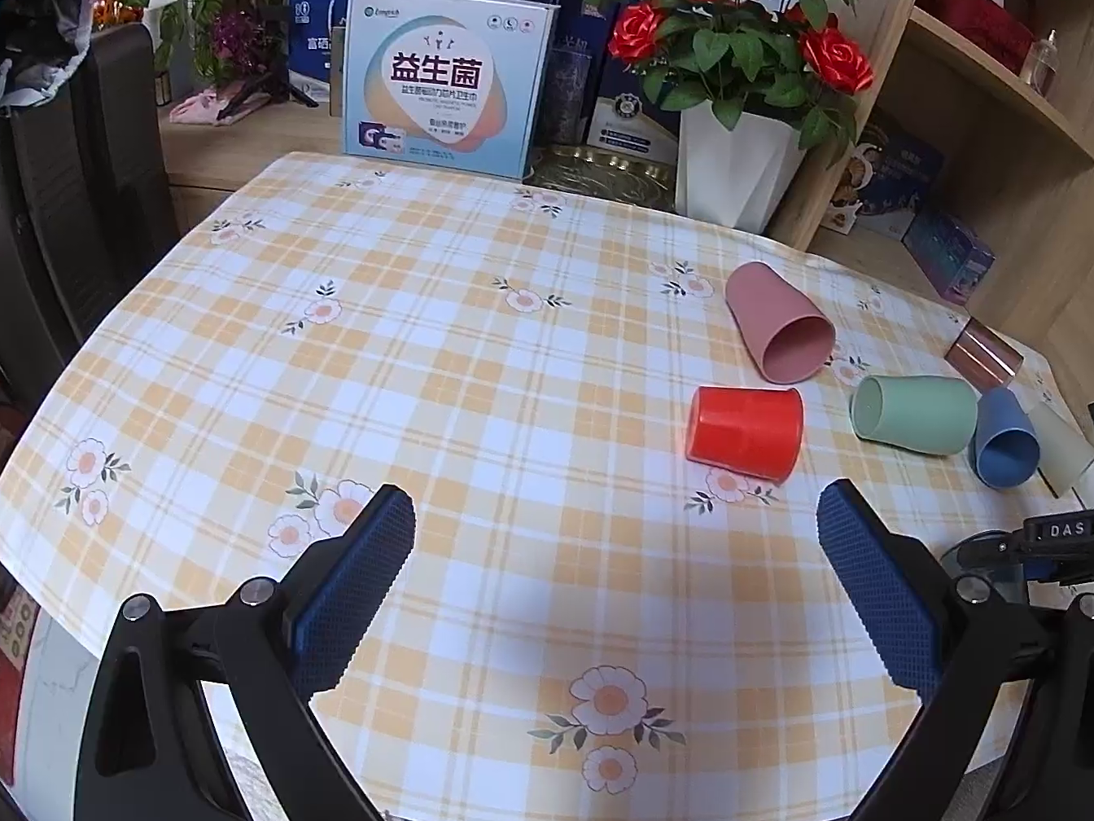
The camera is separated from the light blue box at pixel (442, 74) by 54 cm.
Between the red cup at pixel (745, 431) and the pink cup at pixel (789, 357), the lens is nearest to the red cup.
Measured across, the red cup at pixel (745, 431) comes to 7 cm.
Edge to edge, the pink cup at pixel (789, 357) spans 6 cm.
